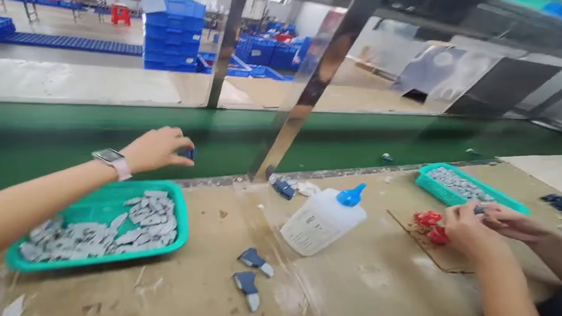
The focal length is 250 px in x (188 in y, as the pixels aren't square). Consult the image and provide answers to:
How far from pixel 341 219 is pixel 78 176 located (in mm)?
347

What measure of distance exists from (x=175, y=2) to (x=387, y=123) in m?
1.60

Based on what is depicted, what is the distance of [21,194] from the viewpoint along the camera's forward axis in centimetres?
20.6

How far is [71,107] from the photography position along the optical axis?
0.60 metres

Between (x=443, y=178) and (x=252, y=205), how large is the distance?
1.897 feet

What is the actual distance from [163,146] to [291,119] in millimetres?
218

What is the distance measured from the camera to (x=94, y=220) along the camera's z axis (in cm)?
35.5

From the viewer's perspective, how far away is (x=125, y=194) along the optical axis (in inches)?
16.01

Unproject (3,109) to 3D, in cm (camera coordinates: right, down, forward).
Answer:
(-74.9, -16.8, 51.3)

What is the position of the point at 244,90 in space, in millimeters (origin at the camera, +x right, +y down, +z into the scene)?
(-156, -384, 1033)

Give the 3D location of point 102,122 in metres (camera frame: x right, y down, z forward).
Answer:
(-0.497, -0.127, 0.596)

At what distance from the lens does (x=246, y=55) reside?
336.3cm

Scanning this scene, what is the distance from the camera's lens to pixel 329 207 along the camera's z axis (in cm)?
37.8

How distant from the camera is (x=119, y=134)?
1.976 ft

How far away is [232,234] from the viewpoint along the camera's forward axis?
0.44m

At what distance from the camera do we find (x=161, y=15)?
4.739ft
